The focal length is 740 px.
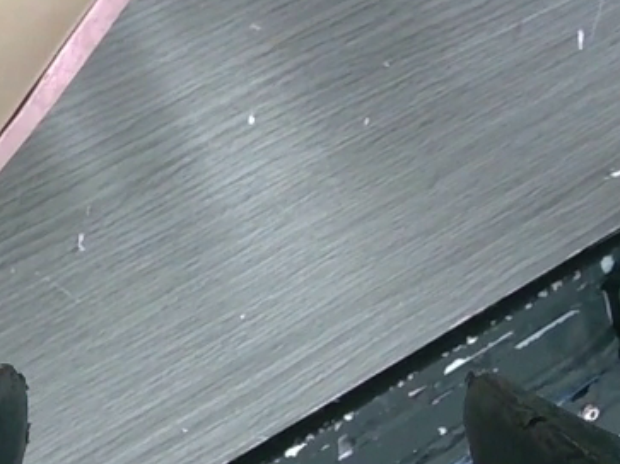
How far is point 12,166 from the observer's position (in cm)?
24.9

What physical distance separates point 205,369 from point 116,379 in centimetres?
3.6

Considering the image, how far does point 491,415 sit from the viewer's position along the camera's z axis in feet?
0.432

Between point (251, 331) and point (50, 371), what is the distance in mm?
82

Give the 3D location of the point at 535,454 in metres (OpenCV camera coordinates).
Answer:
(0.034, 0.034, 0.111)

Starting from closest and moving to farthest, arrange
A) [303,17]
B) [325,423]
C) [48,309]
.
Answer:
[48,309], [303,17], [325,423]

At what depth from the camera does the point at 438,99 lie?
31.8 cm

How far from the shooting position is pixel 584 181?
36.2 cm

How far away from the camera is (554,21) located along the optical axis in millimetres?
335

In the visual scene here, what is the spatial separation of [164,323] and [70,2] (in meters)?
0.126

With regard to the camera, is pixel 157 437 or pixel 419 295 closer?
pixel 157 437

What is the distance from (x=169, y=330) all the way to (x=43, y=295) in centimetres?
5.1

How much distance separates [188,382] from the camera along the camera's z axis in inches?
11.56

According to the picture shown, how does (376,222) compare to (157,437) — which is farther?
(376,222)

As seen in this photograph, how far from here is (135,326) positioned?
11.01 inches

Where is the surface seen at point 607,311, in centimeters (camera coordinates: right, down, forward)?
(15.1, 4.1, 38.7)

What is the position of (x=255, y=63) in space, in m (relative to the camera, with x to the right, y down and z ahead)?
(-0.021, -0.062, 0.280)

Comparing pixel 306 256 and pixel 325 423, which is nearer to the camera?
pixel 306 256

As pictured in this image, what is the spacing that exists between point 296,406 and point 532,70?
0.179m

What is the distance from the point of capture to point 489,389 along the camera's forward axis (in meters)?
0.135

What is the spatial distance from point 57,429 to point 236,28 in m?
0.165

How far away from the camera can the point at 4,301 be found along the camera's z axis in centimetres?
25.6

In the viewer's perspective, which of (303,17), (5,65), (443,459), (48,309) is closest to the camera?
(5,65)
